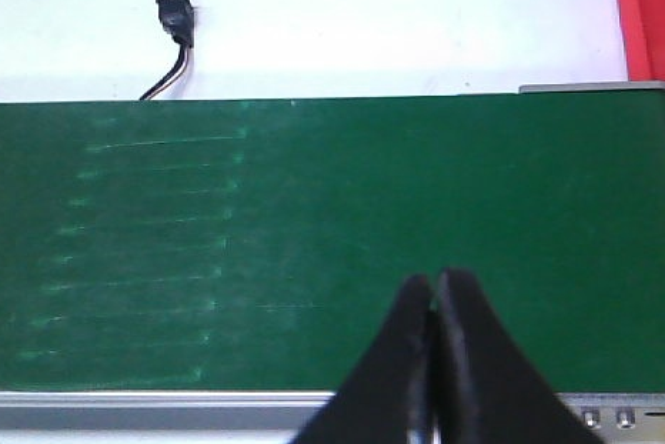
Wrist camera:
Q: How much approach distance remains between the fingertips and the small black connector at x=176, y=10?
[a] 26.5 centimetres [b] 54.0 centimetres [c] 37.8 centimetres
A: [c]
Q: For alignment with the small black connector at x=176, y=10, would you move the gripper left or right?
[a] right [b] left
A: [b]
